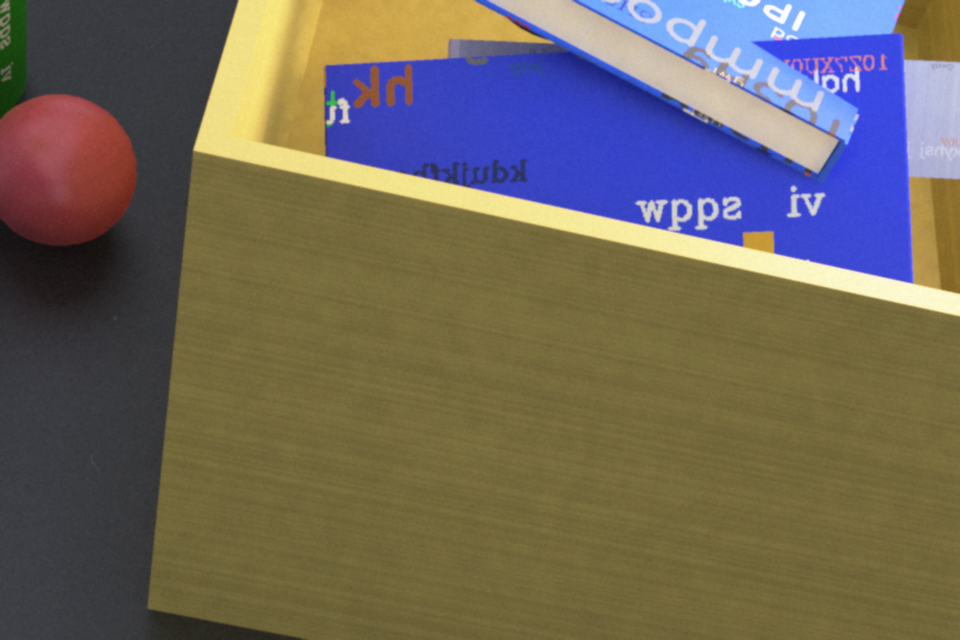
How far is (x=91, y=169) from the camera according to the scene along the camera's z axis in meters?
0.62

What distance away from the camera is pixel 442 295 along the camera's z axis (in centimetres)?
43.2

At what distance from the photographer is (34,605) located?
56.2cm

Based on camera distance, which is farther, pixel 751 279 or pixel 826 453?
pixel 826 453

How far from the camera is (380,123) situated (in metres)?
0.53

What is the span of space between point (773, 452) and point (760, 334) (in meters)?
0.05

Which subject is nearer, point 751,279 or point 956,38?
point 751,279

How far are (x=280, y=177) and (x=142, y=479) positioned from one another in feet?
0.74

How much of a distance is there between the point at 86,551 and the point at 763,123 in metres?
0.27

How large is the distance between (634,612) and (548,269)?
6.35 inches

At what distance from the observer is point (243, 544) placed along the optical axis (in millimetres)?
532

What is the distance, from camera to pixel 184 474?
0.51 metres

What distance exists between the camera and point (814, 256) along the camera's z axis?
1.675ft

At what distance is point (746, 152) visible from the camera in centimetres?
51.5

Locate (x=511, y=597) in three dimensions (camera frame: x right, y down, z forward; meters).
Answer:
(0.010, 0.088, 0.540)

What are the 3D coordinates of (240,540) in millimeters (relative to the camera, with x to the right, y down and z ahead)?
(-74, 68, 531)

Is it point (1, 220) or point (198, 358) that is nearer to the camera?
point (198, 358)
